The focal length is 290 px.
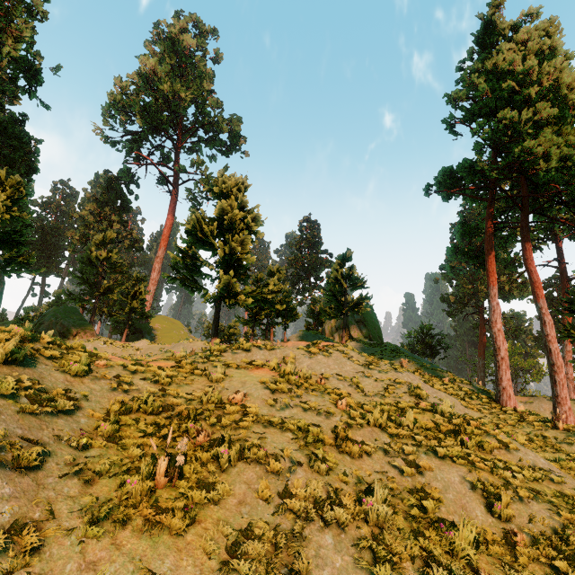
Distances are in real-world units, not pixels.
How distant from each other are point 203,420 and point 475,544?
5489mm

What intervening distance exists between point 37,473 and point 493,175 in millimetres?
20039

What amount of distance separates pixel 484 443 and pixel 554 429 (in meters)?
6.24

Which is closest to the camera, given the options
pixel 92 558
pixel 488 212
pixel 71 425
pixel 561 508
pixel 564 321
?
pixel 92 558

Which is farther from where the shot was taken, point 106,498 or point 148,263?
point 148,263

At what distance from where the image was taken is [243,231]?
49.4ft

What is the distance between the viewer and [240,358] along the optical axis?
1100 centimetres

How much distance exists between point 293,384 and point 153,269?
4093 cm

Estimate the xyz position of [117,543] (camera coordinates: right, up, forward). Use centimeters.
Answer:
(-202, -304, 341)

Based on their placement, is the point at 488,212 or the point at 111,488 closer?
the point at 111,488

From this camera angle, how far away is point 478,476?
645 cm

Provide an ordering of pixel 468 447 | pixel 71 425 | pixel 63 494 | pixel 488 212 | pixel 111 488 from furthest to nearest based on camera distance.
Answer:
pixel 488 212 > pixel 468 447 > pixel 71 425 > pixel 111 488 > pixel 63 494

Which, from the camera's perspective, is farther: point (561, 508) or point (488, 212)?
point (488, 212)

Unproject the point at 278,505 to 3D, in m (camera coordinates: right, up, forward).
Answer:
(-0.15, -3.36, 4.43)

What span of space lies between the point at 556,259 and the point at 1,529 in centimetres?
3989

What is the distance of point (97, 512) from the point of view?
3672 millimetres

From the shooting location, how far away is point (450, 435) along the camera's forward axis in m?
8.06

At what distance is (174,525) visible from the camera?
3.67 metres

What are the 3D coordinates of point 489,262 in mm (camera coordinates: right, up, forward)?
(11324, 1387, 16141)

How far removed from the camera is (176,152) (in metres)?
47.8

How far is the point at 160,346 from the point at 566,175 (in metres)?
34.2

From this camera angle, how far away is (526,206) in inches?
668

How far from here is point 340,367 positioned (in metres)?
12.4
